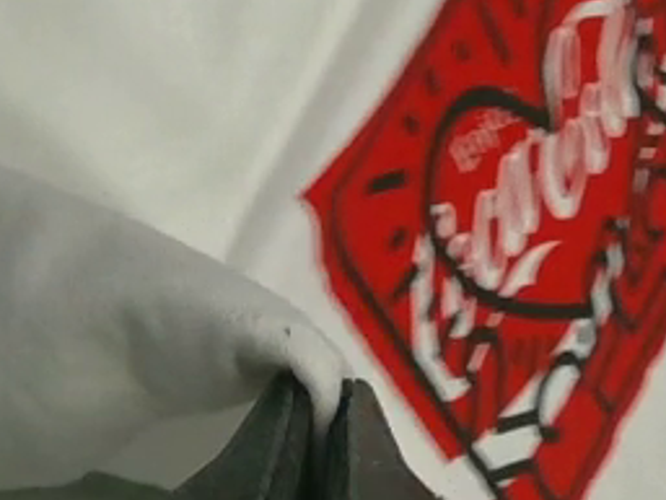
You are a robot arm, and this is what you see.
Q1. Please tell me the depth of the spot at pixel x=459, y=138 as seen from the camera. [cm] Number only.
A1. 38.7

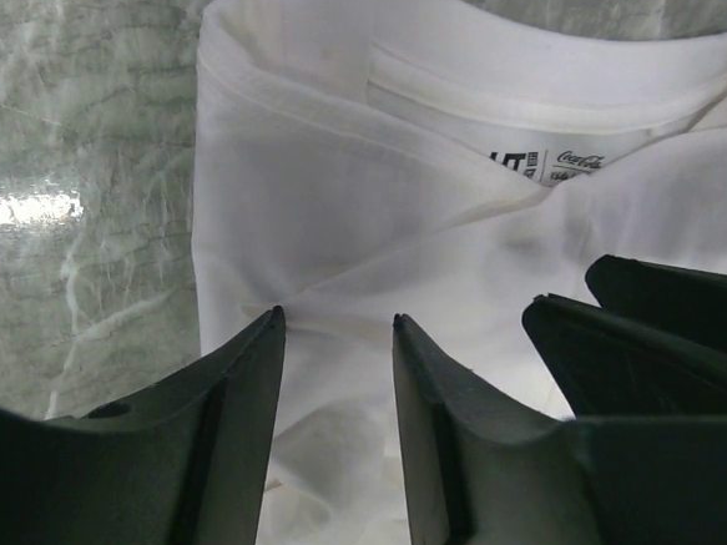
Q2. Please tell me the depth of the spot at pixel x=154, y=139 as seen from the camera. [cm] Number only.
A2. 12.6

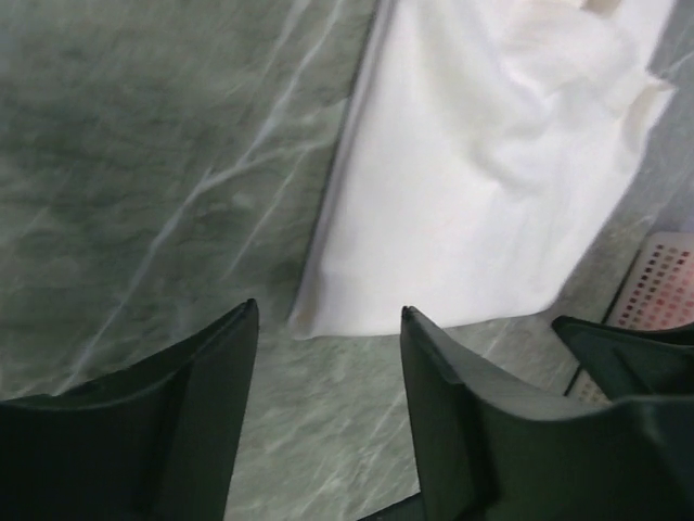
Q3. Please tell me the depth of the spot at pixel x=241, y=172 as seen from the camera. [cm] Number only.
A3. 15.2

